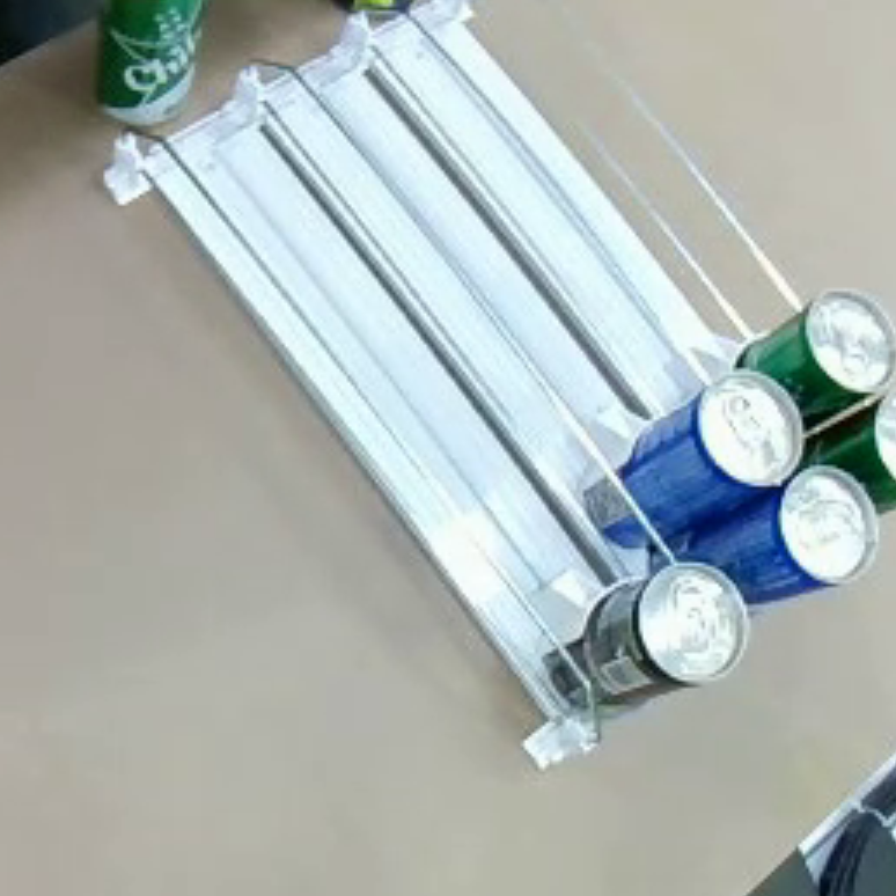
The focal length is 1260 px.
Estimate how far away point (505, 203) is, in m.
0.661
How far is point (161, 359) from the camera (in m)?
0.616
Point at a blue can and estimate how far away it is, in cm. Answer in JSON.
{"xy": [724, 446], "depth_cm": 51.3}
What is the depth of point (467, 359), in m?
0.643
